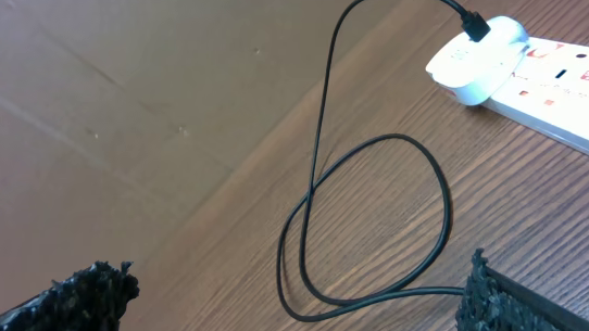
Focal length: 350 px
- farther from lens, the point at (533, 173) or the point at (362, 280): The point at (362, 280).
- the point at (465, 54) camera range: 273 millimetres.
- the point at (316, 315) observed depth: 304 millimetres.
